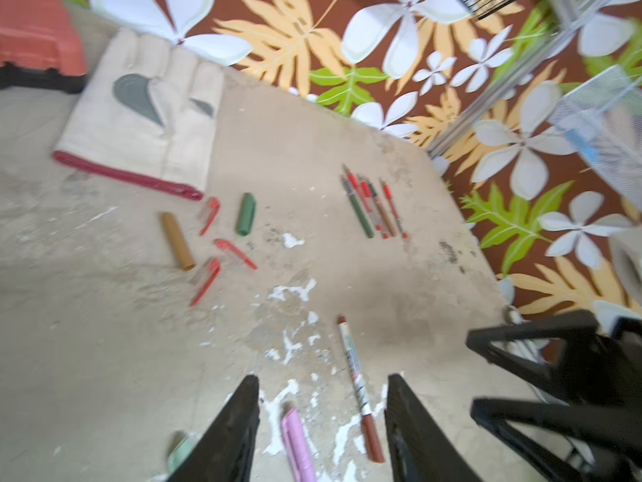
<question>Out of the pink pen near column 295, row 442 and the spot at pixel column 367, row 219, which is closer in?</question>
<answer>The pink pen near column 295, row 442.</answer>
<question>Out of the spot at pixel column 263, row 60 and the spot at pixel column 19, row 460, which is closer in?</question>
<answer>The spot at pixel column 19, row 460.</answer>
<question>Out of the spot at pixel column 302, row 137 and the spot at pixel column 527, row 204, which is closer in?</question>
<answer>The spot at pixel column 302, row 137.</answer>
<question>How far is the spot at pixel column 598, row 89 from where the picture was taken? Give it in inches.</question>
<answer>About 20.0 in.</answer>
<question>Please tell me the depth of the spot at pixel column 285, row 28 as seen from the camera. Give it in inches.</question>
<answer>About 18.9 in.</answer>
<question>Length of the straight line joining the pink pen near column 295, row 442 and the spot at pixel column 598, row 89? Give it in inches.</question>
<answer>About 29.8 in.</answer>
